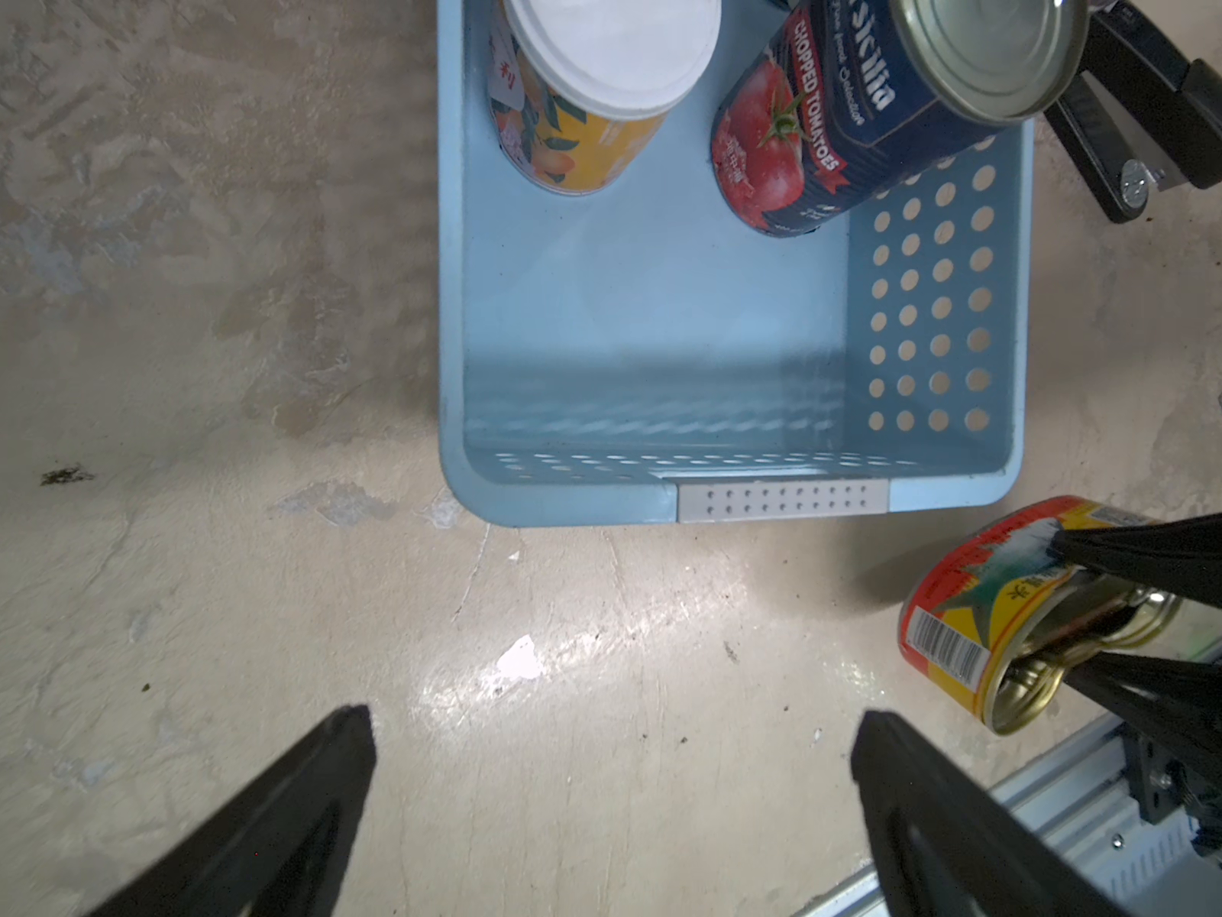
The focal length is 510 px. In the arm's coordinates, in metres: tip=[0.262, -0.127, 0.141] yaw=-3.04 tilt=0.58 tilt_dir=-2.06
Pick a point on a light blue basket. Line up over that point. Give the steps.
Light blue basket: pixel (680, 367)
Where the gripper would land: (522, 577)
Gap right in the image ≈ 0.071 m
Gap up in the image ≈ 0.085 m
Image right, in the arm's axes = (cos(yaw), sin(yaw)) = (cos(-3.04), sin(-3.04)) = (-0.995, -0.101)
Image up, in the arm's axes = (-sin(yaw), cos(yaw)) = (0.101, -0.995)
Move = gap right × image right + gap up × image up = 0.071 × (-0.995, -0.101) + 0.085 × (0.101, -0.995) = (-0.062, -0.092) m
New position = tip + move = (0.262, -0.127) + (-0.062, -0.092) = (0.200, -0.219) m
Distance to move = √((-0.062)² + (-0.092)²) = 0.111 m
Lined up before the move (within 0.02 m)? 0.111 ≥ 0.02, so no
